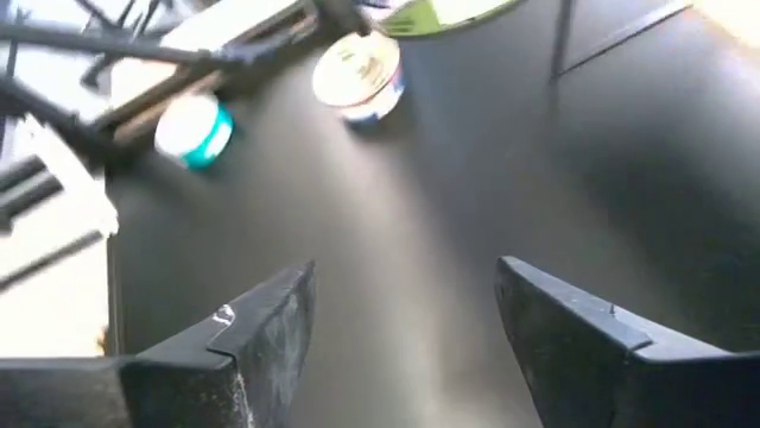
Please estimate the fingertips' distance from the lid at (358,65). Report lengths in metres. -> 0.325 m.
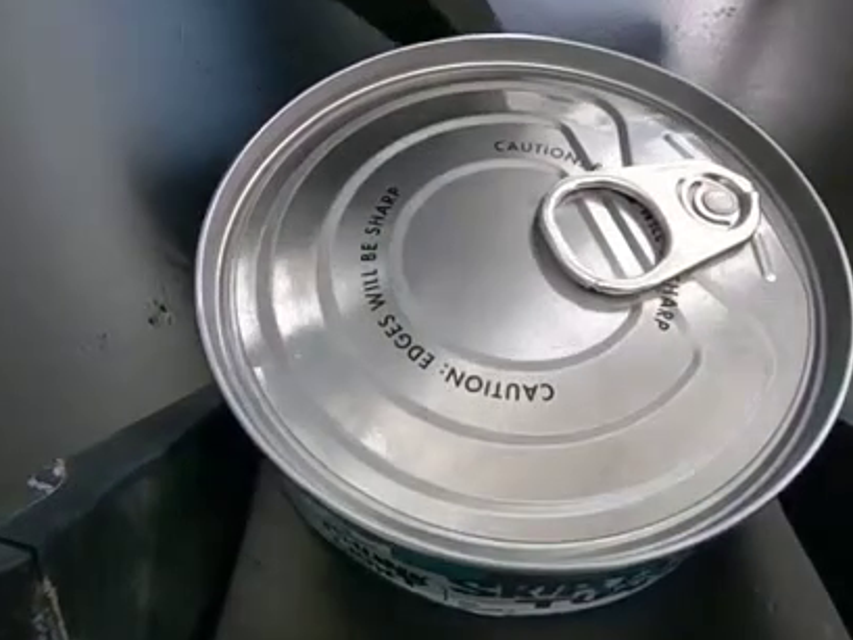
Please estimate the fingertips' distance from the silver-lidded tin at (528,417). Report lengths in metres. -> 0.032 m.
